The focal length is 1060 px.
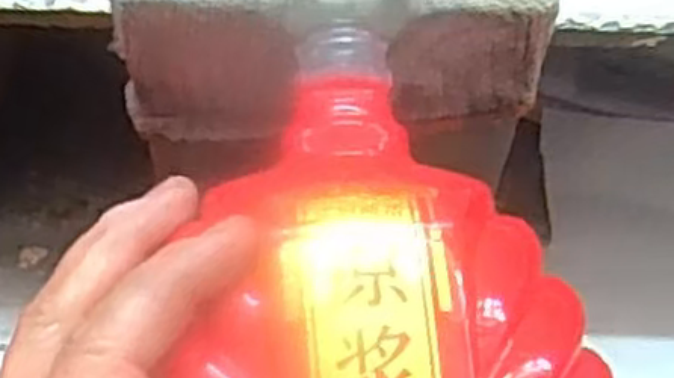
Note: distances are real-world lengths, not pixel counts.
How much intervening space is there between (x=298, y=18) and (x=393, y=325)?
95 millimetres

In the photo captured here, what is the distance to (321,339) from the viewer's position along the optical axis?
0.23m

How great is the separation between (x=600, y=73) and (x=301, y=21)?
19.3 cm

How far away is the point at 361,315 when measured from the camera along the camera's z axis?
9.15 inches

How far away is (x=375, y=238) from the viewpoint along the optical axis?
0.24 meters

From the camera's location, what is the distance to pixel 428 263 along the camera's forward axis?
23.9 centimetres

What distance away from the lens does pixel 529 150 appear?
43.0 centimetres

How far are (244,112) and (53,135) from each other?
0.512 ft

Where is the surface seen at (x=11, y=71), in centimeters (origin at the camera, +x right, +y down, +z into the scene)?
(-13.2, -4.8, 42.8)

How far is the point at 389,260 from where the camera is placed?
0.24 m

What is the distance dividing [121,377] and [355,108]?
0.309 ft

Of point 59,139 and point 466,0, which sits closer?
point 466,0

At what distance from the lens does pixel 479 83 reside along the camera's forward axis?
0.992 feet

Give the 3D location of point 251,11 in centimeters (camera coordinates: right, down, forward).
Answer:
(-2.3, -4.7, 27.9)

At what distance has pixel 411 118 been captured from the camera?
12.48 inches

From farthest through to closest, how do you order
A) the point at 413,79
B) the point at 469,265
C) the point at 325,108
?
the point at 413,79, the point at 325,108, the point at 469,265

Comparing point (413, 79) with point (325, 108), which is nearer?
point (325, 108)

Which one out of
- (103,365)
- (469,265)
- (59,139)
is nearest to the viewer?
(103,365)

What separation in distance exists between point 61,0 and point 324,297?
137 mm

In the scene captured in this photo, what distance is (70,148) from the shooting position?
0.44 metres

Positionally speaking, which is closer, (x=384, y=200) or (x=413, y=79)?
(x=384, y=200)

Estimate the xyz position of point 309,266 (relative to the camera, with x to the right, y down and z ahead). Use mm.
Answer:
(-6, 17, 237)

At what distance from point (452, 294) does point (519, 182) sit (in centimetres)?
19.8
